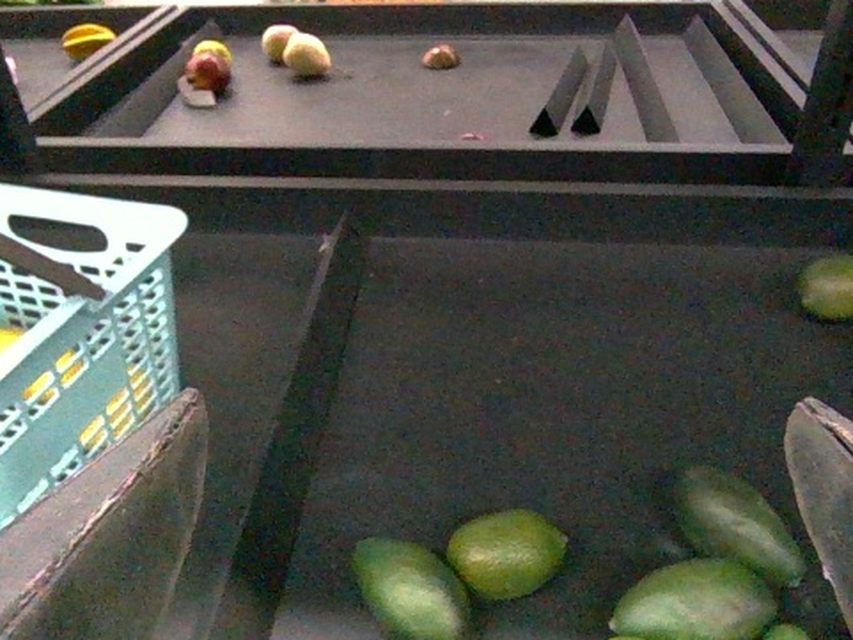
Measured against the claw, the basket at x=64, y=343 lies left.
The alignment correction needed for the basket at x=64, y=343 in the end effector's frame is 250 mm left and 202 mm down.
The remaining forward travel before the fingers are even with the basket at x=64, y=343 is 288 mm.
